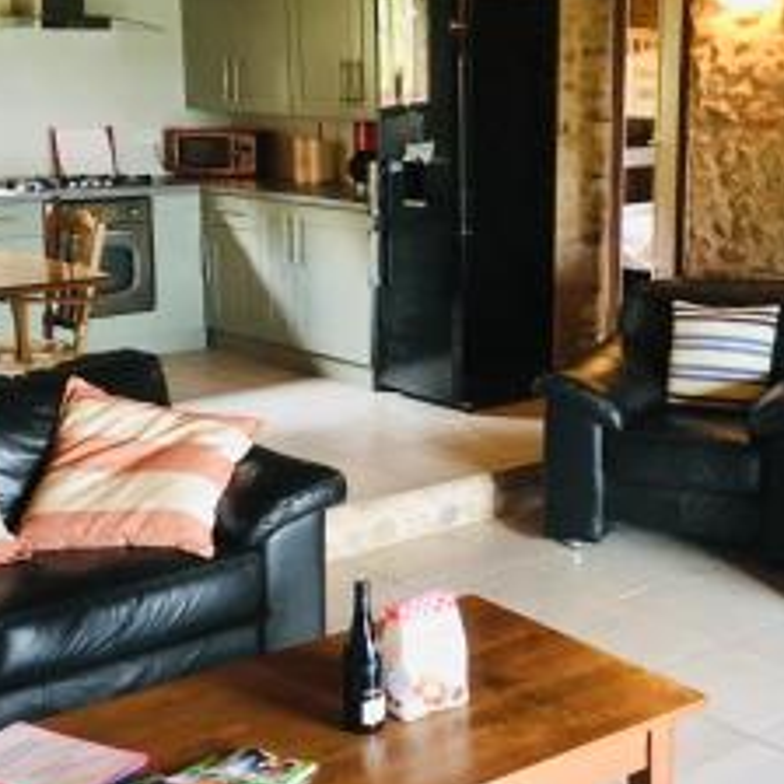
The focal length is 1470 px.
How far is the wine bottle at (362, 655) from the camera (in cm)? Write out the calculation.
Opposite edges: (359, 578), (366, 733)
True span ≈ 28.3 cm
Apparent span = √((366 - 359)² + (733 - 578)²) = 155 px
Distance from the camera = focal length · true span / apparent span = 1470 · 28.3 / 155 = 268.4 cm
